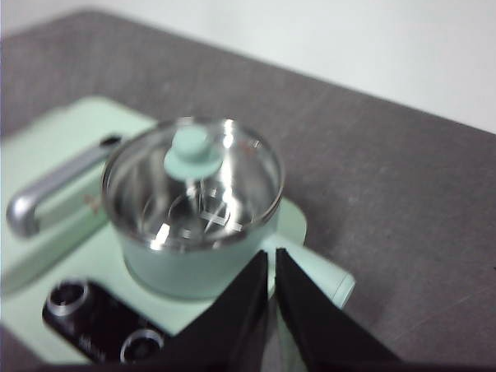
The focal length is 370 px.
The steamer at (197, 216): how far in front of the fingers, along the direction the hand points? 21.0cm
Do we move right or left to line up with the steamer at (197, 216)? Left
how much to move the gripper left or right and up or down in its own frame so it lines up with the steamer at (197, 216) 7.0cm to the left, 9.4cm down
